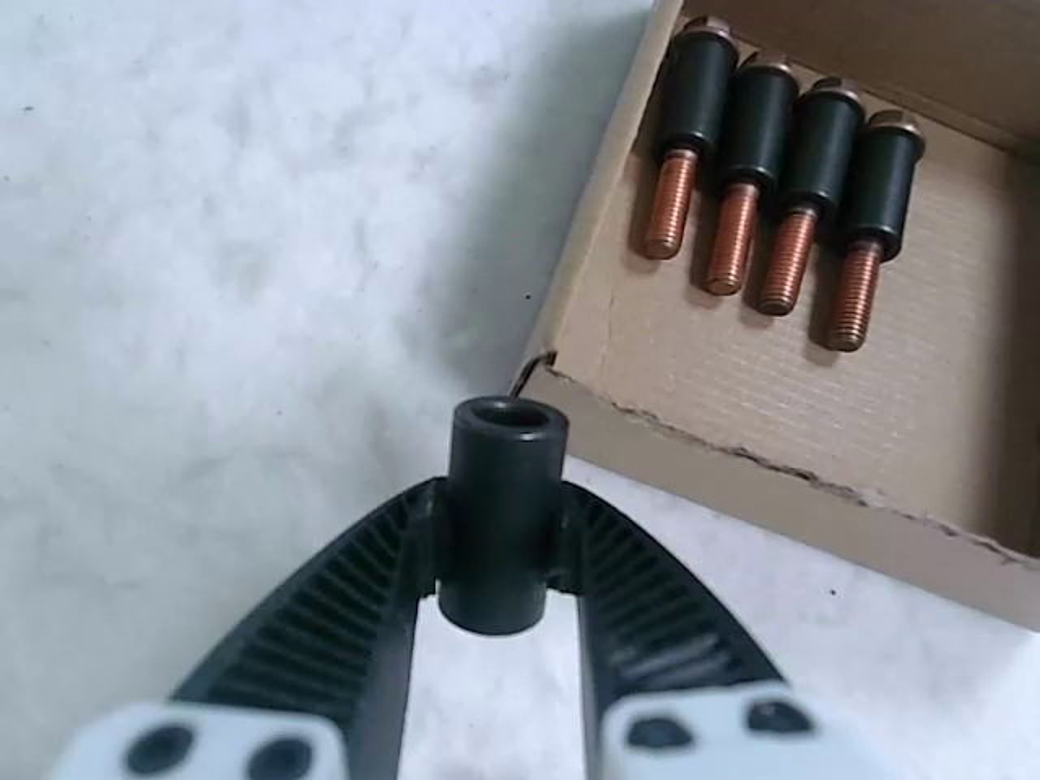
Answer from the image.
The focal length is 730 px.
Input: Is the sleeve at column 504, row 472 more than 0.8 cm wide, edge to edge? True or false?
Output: True.
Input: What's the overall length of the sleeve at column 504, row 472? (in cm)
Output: Around 4.2 cm long.
